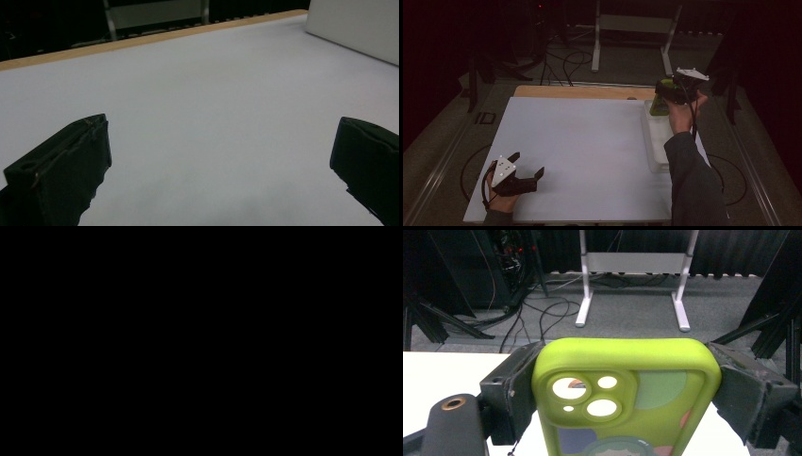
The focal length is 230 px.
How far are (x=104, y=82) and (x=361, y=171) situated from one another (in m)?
0.31

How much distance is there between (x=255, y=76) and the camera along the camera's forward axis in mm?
324

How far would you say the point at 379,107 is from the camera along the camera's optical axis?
0.879 feet

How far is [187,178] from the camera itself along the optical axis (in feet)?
0.62

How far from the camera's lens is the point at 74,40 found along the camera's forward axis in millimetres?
1608

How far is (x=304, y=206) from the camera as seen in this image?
0.556ft

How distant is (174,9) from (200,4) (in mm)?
226

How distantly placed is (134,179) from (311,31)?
447 millimetres

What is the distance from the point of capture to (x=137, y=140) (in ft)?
0.73

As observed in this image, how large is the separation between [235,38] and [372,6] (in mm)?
220

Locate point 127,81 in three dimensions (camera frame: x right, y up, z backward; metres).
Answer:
(-0.100, 0.043, -0.313)

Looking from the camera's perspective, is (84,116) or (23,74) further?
(23,74)

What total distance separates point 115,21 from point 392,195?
1.79 m

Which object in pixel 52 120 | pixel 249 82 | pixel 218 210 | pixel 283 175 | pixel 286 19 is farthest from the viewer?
pixel 286 19

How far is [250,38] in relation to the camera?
0.44 m

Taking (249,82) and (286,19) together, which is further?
(286,19)

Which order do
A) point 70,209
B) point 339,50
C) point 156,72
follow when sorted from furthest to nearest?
point 339,50 > point 156,72 > point 70,209

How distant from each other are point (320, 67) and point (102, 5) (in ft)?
5.17

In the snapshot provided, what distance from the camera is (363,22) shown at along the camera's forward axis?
14.55 inches

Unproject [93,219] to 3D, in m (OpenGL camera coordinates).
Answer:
(-0.077, -0.078, -0.162)

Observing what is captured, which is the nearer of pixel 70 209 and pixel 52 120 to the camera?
pixel 70 209

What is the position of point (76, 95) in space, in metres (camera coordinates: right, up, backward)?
(-0.157, 0.022, -0.286)

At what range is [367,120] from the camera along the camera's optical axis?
0.821 feet
